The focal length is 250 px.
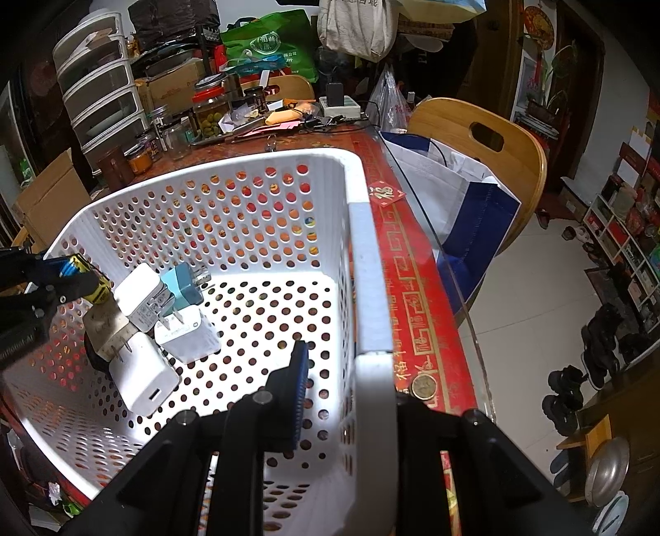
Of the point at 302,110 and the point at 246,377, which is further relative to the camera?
the point at 302,110

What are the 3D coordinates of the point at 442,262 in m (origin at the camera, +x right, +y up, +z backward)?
(0.126, 0.023, -0.260)

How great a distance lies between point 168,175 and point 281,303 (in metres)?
0.159

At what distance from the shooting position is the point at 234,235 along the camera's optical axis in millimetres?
222

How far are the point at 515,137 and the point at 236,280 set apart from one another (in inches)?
21.88

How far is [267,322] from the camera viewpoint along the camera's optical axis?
20.7 cm

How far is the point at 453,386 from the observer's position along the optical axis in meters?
0.178

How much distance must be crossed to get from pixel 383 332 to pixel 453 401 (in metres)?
0.144

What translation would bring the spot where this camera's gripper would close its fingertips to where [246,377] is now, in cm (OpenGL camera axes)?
(-6.4, -3.6, -4.9)

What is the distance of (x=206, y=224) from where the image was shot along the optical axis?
0.708 ft

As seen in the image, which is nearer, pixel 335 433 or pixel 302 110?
pixel 335 433

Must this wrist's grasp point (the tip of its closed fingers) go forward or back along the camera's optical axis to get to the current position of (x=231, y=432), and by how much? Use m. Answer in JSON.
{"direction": "back", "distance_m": 0.063}

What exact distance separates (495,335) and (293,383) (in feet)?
3.900

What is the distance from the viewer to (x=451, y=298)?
235mm

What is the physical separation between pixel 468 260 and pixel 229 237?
1.577ft

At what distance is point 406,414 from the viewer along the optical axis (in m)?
0.078

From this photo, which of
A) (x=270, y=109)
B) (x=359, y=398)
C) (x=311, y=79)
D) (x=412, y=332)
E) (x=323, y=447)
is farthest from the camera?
(x=311, y=79)

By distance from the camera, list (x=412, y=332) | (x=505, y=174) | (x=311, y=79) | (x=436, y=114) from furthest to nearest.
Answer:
(x=311, y=79)
(x=436, y=114)
(x=505, y=174)
(x=412, y=332)

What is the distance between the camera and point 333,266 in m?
0.222

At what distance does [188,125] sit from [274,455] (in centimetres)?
73.5

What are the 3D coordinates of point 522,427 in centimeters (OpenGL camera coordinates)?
(80.7, -59.8, -69.2)

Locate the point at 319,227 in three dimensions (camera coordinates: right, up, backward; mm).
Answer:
(-7, 46, -208)

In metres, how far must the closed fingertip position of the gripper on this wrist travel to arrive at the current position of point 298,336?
0.073

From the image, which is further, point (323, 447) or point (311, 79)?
point (311, 79)

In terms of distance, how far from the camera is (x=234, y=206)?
0.661 feet

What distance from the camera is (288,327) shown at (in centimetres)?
20.2

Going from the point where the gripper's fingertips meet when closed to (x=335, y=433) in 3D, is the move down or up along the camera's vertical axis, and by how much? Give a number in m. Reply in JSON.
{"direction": "down", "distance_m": 0.070}
